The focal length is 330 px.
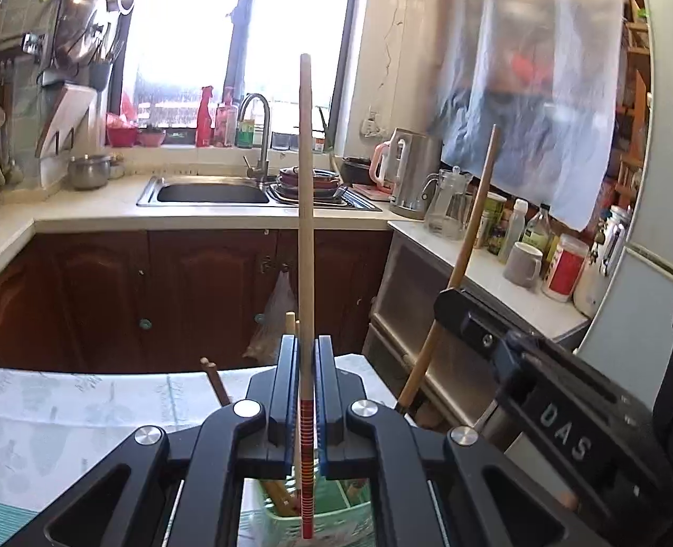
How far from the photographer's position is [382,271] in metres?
1.287

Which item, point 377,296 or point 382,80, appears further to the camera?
point 382,80

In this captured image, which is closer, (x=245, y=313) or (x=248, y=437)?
(x=248, y=437)

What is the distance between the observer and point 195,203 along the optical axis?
3.079 ft

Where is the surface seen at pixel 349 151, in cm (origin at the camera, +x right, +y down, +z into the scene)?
(7.5, -64.2, 165.4)

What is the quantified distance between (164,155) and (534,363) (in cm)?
151.2

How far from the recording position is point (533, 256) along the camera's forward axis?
32.22 inches

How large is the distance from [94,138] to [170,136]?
39.5cm

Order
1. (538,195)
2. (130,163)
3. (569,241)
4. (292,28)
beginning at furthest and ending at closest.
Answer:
(292,28)
(130,163)
(538,195)
(569,241)

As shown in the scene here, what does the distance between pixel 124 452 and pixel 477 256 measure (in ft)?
3.600

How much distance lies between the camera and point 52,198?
2.558ft

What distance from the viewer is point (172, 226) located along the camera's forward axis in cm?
82.9

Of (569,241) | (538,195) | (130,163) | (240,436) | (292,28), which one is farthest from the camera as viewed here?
(292,28)

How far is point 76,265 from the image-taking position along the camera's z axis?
2.363 ft

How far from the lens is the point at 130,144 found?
1.141 meters

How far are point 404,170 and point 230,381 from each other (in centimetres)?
101.0

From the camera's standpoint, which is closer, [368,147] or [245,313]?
[245,313]

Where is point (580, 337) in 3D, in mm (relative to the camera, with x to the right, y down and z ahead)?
(687, 186, 713)

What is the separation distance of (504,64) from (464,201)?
65.9 centimetres

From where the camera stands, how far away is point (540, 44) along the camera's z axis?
859mm

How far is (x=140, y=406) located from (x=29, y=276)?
59.9cm

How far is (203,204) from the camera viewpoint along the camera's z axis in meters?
0.953

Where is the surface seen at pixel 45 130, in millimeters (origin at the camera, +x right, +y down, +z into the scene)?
(-868, -426, 614)
